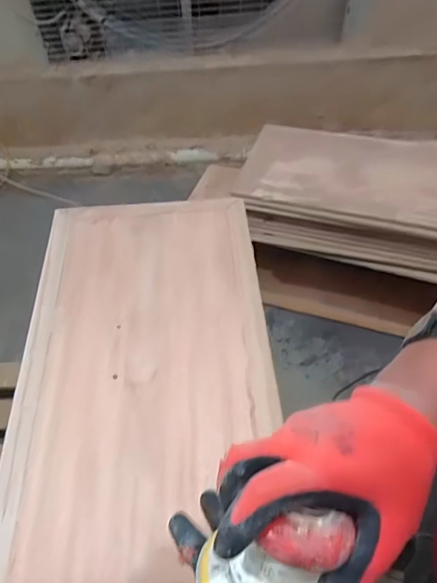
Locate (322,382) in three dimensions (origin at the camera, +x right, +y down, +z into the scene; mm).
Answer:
(356, 314, 1480)

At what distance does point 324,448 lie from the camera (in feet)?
0.872

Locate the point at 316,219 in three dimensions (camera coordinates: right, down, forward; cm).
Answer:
(28.0, -20.3, 129.1)

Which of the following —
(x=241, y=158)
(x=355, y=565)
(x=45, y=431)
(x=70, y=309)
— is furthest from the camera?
(x=241, y=158)

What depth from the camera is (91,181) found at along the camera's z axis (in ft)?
7.646

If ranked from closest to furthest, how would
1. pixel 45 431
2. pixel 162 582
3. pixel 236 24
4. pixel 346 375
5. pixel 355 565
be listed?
pixel 355 565 → pixel 162 582 → pixel 45 431 → pixel 346 375 → pixel 236 24

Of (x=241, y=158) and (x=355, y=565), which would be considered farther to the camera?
(x=241, y=158)

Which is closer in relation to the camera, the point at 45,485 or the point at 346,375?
the point at 45,485

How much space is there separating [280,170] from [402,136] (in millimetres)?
961

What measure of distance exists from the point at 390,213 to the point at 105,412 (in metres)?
0.951

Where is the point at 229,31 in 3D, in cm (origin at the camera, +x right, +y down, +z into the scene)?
(4.2, -110.1, 196.1)

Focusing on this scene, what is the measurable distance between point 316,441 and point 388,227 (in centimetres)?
106.3

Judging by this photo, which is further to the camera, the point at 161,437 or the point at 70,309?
the point at 70,309

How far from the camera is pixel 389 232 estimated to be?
1.238 m

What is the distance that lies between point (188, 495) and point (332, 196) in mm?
1030

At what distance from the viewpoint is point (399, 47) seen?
7.115 feet

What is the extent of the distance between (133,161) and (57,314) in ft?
5.600

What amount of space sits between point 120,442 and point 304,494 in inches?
16.06

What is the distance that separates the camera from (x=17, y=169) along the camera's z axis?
7.454 feet

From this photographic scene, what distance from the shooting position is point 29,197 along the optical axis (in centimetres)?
226.8

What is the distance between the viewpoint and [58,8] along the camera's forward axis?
1.928m

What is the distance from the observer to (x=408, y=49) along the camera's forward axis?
2136 mm

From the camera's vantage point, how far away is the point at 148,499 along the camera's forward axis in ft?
1.807
